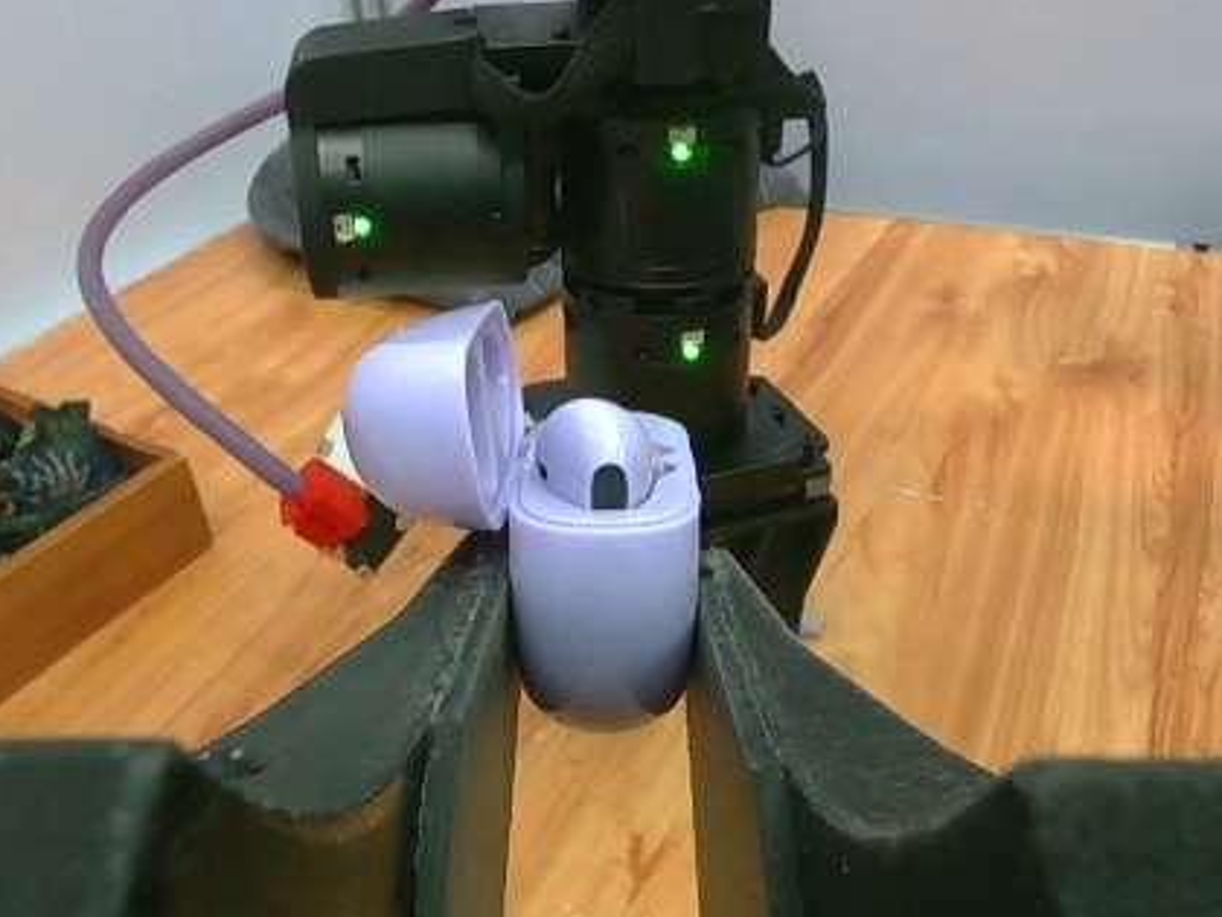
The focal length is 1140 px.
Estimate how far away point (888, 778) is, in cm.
6.9
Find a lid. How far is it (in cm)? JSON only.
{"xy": [434, 394], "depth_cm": 11.3}
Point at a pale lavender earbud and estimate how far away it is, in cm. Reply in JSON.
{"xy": [597, 455], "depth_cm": 11.6}
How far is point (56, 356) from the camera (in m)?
0.673
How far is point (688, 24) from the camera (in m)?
0.264
